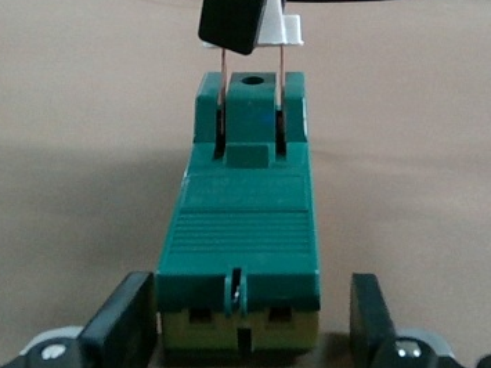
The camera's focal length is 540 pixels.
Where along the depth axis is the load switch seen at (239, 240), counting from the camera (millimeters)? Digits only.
150
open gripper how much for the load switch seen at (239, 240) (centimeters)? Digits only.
4.3
